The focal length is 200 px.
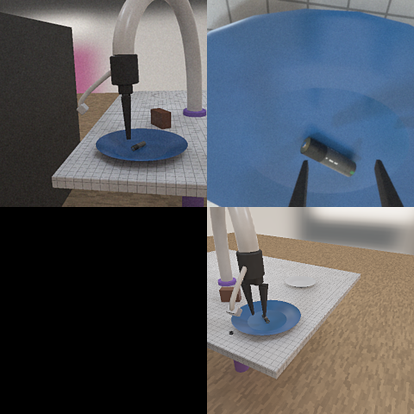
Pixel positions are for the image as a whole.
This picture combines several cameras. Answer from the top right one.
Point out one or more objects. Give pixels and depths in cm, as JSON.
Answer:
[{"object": "battery", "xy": [328, 157], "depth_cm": 15.8}, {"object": "plate", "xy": [333, 100], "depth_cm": 13.6}]

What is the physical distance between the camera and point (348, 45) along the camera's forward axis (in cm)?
9.6

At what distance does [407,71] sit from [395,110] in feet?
0.129

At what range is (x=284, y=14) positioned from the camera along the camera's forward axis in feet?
0.277

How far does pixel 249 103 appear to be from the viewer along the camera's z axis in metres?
0.142

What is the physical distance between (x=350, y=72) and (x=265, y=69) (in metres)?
0.049

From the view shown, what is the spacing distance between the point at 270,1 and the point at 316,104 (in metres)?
0.067

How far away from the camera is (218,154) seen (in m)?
0.177

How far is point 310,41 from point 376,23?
3.1 centimetres

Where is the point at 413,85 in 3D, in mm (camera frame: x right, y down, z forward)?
(60, -11, 112)

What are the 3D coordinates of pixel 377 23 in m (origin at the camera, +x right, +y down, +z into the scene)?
(0.028, -0.034, 0.082)

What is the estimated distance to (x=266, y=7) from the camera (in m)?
0.107

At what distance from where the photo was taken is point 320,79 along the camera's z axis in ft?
0.404

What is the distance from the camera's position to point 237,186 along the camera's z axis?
0.674 feet

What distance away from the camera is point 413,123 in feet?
0.459
